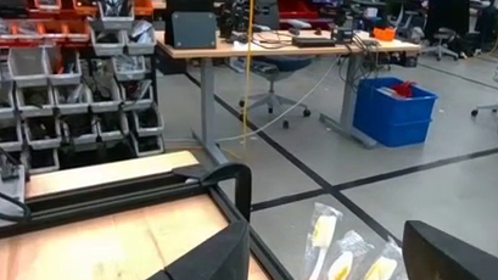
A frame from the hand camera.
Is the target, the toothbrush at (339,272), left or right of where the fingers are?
Right.
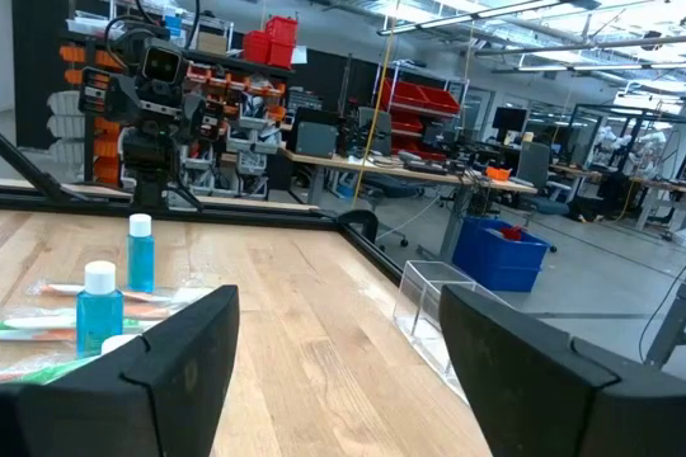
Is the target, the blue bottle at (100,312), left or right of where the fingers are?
Left.
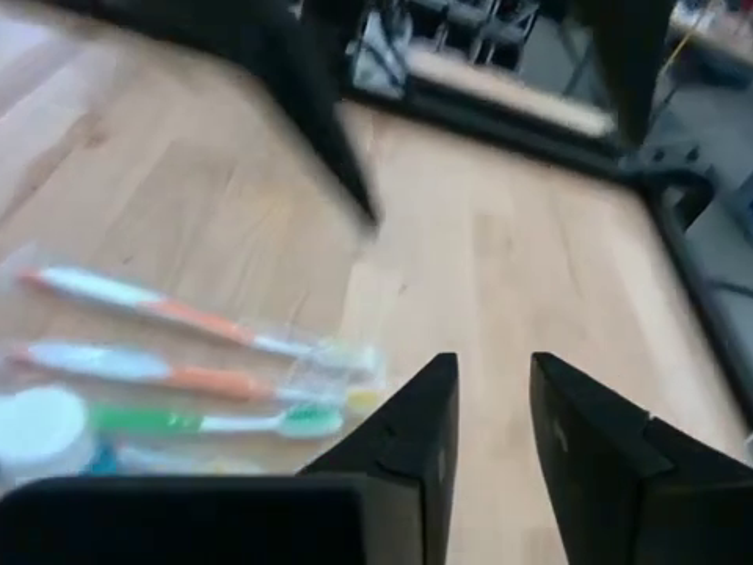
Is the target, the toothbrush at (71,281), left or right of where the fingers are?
Left.
